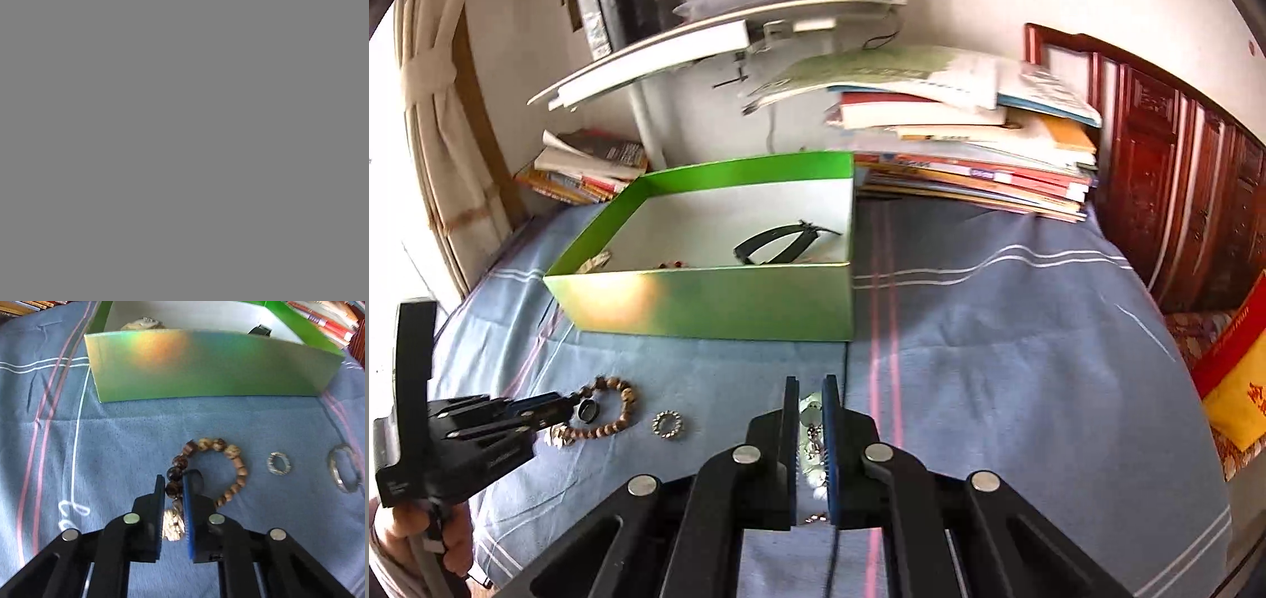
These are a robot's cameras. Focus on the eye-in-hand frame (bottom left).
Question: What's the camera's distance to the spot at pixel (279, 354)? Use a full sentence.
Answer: The spot at pixel (279, 354) is at a depth of 14.9cm.

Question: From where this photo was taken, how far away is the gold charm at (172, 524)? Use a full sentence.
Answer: The range from the camera to the gold charm at (172, 524) is 11.9cm.

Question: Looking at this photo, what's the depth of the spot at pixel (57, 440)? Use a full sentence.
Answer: The spot at pixel (57, 440) sits 14.8cm from the camera.

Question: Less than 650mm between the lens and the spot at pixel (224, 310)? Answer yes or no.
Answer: yes

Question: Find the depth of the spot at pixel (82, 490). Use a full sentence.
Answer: Along the camera's viewing axis, the spot at pixel (82, 490) is 13.2cm out.

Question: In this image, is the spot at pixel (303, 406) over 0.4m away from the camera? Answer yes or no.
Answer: no

